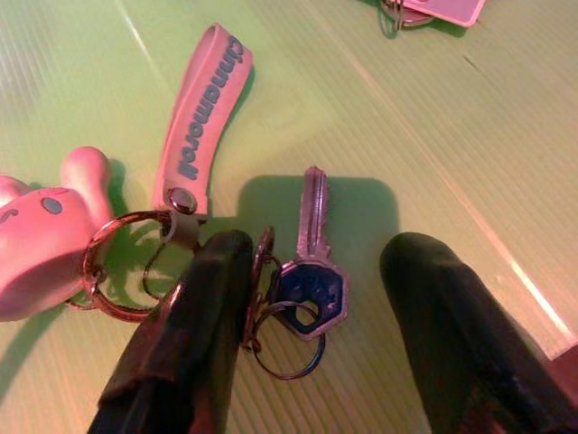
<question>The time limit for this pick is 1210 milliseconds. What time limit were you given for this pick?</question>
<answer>I was given a limit of 1210 milliseconds.</answer>
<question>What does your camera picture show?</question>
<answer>It shows a bunch of metal rings with a key, a lettered strap and a character charm on a pale surface, with my gripper fingers reaching in around the key.</answer>
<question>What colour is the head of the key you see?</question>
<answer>The head of the key is dark blue.</answer>
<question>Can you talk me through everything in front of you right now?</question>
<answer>My two dark gripper fingers are on either side of a key with a dark blue head, which lies on a pale greenish surface with fine lines. To the left, metal rings join a pink strap with lettering on it and a rounded pink character charm. Part of another pink item with a metal ring shows at the top right.</answer>
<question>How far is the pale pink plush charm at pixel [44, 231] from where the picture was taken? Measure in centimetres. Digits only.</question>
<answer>9.5</answer>
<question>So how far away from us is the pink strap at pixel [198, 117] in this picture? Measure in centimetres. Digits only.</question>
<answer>11.9</answer>
